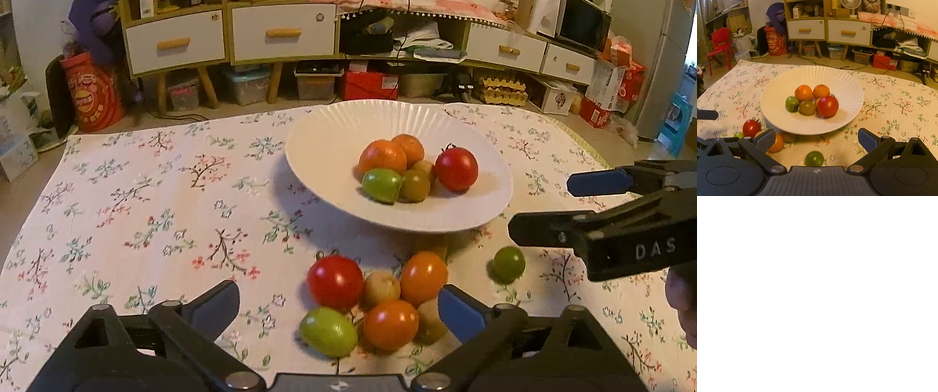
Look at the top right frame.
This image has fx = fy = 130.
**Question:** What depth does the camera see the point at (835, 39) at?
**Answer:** About 42.4 in.

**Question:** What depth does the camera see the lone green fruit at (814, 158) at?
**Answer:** About 7.1 in.

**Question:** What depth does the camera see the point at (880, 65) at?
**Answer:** About 41.9 in.

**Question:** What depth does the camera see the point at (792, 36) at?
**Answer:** About 46.4 in.

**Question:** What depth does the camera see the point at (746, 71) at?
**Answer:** About 17.9 in.

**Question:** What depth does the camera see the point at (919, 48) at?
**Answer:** About 32.6 in.

